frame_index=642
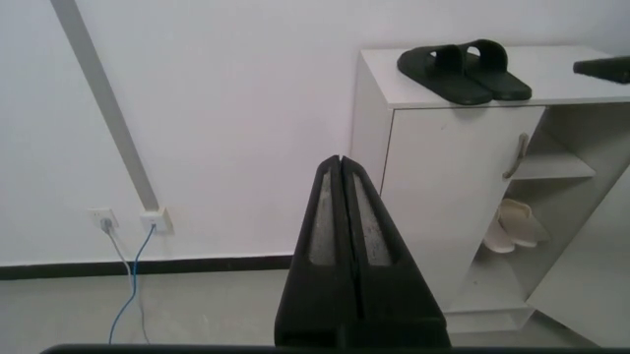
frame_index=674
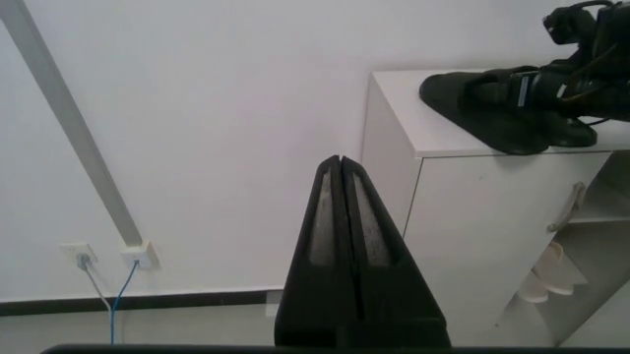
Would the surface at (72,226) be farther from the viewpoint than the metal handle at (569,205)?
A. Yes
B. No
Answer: A
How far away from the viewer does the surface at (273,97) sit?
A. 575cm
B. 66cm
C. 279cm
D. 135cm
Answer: B
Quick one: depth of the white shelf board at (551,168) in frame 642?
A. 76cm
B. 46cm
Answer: A
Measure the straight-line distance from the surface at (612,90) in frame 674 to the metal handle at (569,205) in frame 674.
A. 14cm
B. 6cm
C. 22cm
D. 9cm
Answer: C
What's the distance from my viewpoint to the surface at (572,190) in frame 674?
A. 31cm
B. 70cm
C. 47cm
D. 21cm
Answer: C
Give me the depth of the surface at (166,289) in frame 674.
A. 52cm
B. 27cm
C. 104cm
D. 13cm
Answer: C
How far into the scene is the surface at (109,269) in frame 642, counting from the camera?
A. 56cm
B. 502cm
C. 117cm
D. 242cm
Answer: C
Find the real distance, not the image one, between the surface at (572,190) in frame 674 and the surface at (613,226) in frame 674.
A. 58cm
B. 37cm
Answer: B
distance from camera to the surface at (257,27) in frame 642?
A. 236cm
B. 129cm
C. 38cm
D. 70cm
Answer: D
